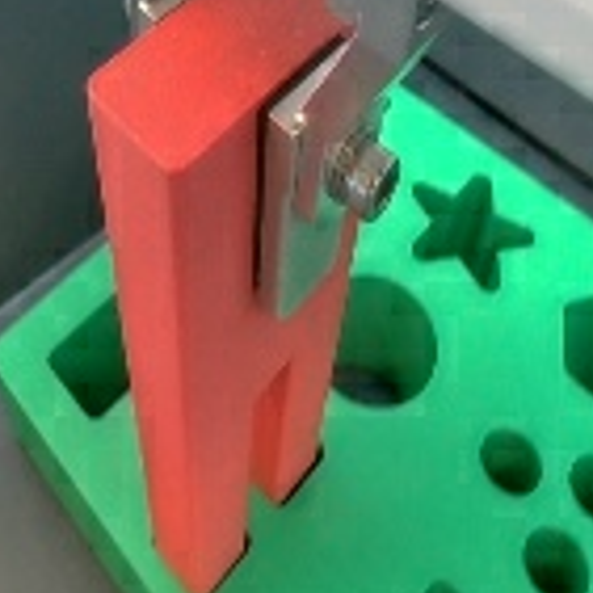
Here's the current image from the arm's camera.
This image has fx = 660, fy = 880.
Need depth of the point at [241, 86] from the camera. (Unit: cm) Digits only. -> 12
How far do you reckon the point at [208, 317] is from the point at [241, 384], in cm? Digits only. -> 3
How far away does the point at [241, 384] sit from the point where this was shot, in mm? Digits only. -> 165
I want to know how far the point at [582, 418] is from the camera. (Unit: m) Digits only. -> 0.26
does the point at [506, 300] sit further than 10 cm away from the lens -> Yes
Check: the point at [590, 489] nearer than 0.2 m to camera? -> No
